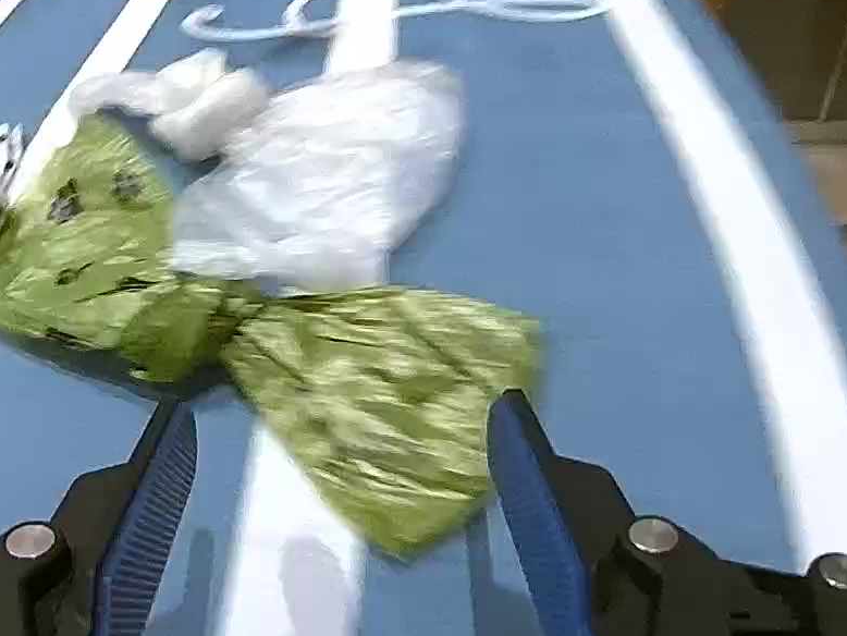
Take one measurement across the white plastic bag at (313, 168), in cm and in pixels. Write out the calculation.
True span ≈ 7.4 cm
Endpoints: (223, 152), (442, 191)
Span in pixels = sqrt((442 - 223)^2 + (191 - 152)^2) = 222 px
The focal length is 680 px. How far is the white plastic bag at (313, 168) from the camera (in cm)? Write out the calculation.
Distance = focal length * true span / span in pixels = 680 * 7.4 / 222 = 22.7 cm
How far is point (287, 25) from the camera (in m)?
0.314
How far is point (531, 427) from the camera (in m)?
0.102
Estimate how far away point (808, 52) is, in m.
1.128
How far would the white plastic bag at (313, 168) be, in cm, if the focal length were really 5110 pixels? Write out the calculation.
Distance = focal length * true span / span in pixels = 5110 * 7.4 / 222 = 170.3 cm
